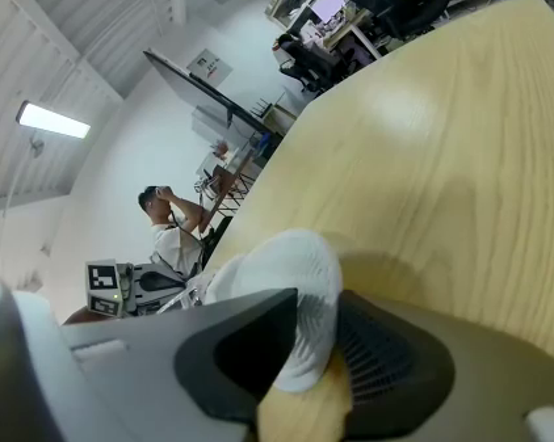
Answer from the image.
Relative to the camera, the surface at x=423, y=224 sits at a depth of 0.103 m.
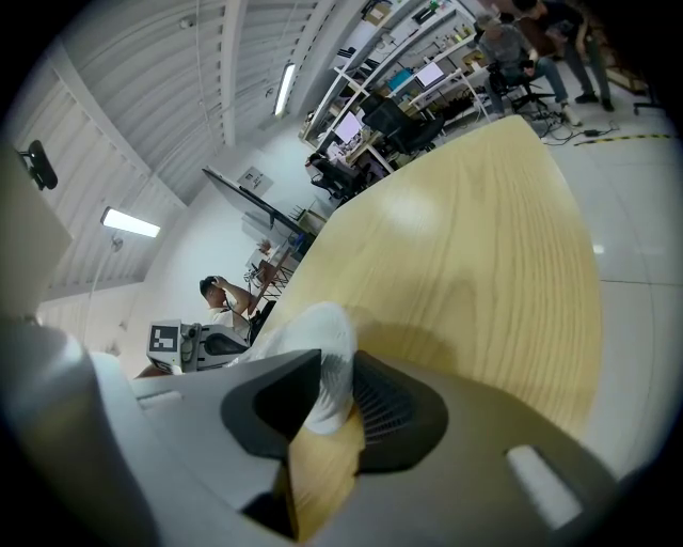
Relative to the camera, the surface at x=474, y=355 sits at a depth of 0.075 m.
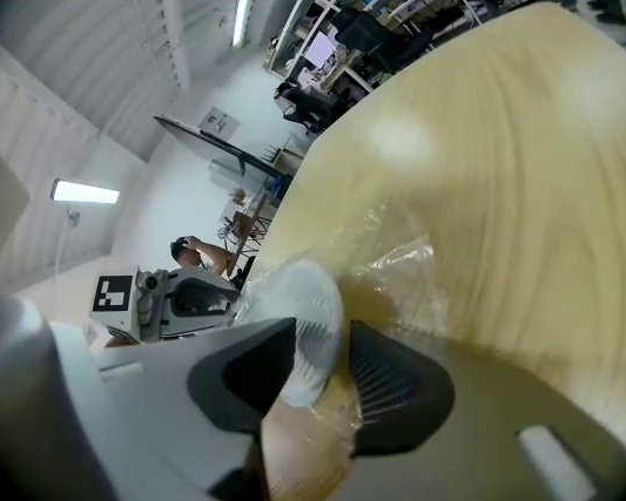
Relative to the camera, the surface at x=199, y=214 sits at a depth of 2.675 m.
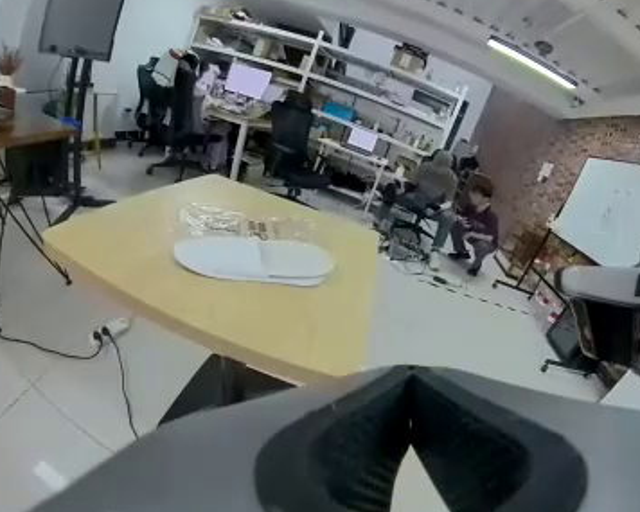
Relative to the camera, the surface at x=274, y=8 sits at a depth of 3.502 m.
